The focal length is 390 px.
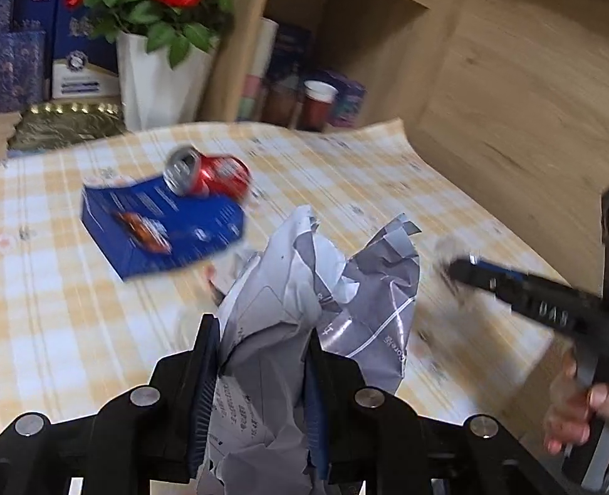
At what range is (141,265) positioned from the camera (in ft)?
1.076

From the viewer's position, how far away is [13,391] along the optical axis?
211 millimetres

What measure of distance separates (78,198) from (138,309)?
0.183 meters

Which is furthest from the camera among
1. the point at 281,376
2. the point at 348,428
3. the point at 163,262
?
the point at 163,262

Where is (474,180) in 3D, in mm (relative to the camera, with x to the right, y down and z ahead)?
(409, -153, 848)

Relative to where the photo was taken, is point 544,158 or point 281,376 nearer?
point 281,376

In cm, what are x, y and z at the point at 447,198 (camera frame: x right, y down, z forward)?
(28.9, -9.3, 73.6)

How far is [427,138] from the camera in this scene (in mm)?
930

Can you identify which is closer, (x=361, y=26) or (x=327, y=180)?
(x=327, y=180)

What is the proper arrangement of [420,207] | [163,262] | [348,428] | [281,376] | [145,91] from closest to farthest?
[348,428] < [281,376] < [163,262] < [145,91] < [420,207]

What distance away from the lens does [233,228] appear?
401 millimetres

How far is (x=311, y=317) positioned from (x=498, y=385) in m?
0.378

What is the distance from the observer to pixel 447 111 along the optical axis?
2.857 ft

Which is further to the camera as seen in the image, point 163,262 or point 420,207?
point 420,207

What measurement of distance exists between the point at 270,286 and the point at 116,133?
61.7 cm

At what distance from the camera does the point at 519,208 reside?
770 millimetres

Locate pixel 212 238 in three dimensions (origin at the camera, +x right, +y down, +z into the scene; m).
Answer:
(-0.095, -0.009, 0.394)

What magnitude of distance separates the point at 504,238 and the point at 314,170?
397 millimetres

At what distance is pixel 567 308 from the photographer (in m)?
0.190

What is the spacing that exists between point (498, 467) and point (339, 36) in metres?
1.055

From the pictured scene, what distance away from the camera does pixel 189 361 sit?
92 millimetres

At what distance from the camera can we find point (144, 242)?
0.345 meters

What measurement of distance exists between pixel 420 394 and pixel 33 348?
1.135ft
